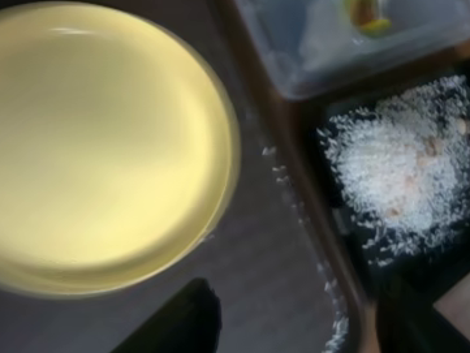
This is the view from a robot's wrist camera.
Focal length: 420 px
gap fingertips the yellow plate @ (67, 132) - 23.2 cm
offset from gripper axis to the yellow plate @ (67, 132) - left: 14.4 cm; down: 3.7 cm
